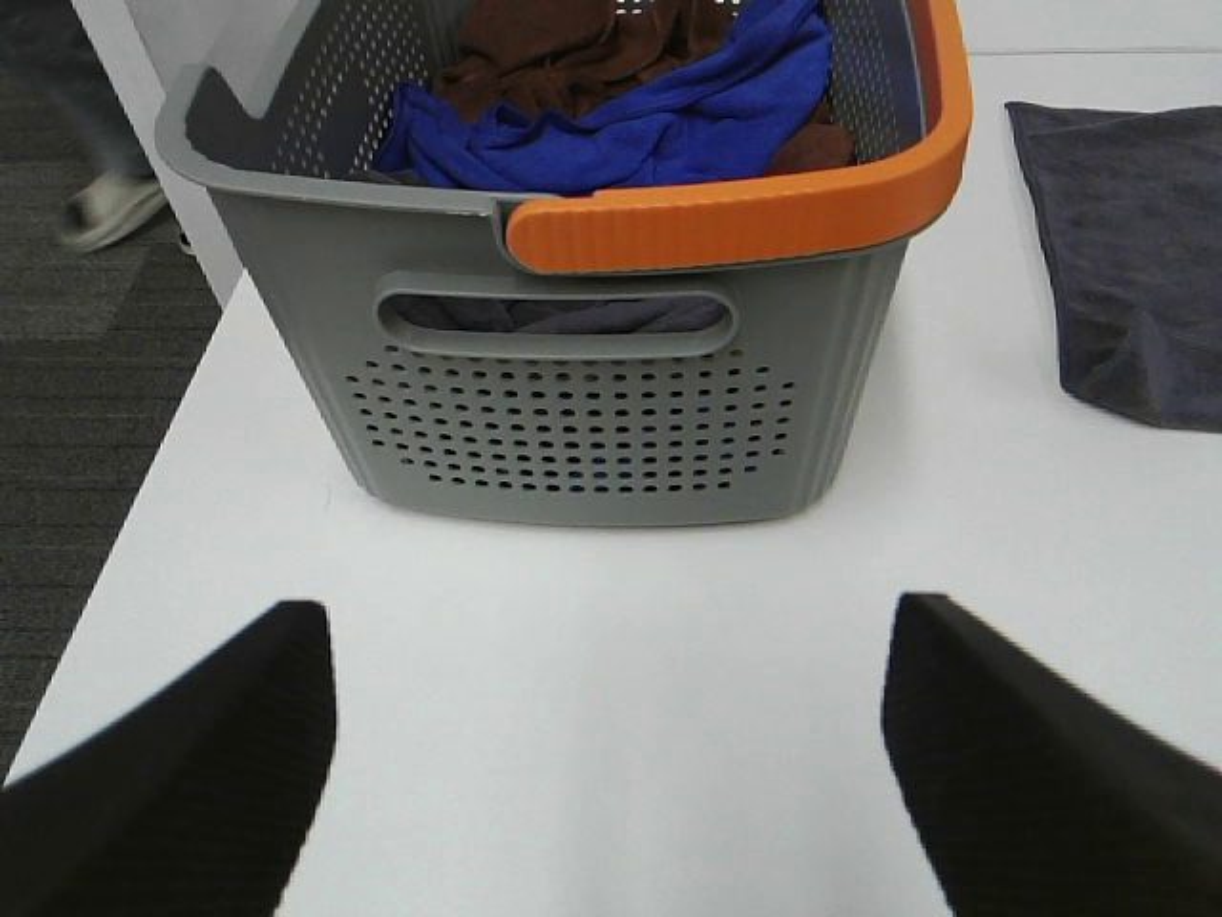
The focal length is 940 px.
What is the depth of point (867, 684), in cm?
37.2
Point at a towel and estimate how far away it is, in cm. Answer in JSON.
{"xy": [1127, 182], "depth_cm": 57.1}
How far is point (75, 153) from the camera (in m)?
1.854
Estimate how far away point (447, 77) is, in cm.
57.3
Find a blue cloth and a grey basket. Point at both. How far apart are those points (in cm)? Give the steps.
Blue cloth: pixel (715, 119), depth ≈ 54.3 cm
Grey basket: pixel (718, 425), depth ≈ 35.8 cm
Gap across the image ≈ 17.5 cm
Depth gap = 54.3 - 35.8 = 18.5 cm
Total distance = √(gap across the image² + depth gap²) = √(17.5² + 18.5²) = 25.5 cm
